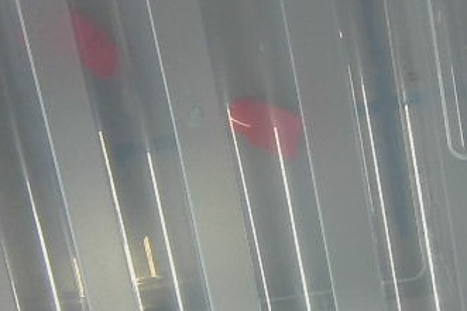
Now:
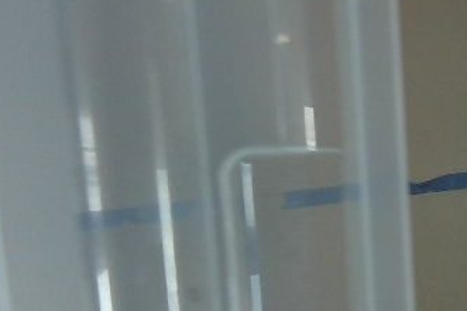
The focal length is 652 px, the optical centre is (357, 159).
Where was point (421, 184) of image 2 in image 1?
out of view
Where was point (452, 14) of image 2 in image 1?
out of view
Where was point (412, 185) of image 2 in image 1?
out of view
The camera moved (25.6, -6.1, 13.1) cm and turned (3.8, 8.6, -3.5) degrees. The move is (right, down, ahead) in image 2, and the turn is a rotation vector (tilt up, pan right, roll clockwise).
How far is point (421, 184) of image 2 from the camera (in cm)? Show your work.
In image 1: out of view, so can't triangulate
Estimated depth ≈ 39.3 cm
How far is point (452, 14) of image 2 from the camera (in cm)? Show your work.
In image 1: out of view, so can't triangulate
Estimated depth ≈ 38.7 cm
